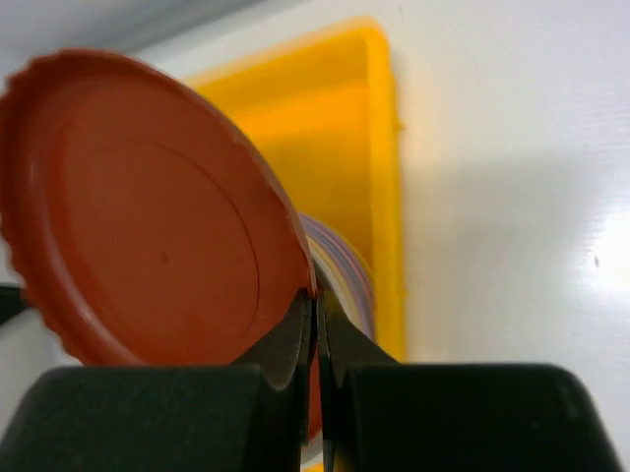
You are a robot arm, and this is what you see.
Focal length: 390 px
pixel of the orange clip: Not visible.
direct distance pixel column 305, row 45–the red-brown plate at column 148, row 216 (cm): 18.2
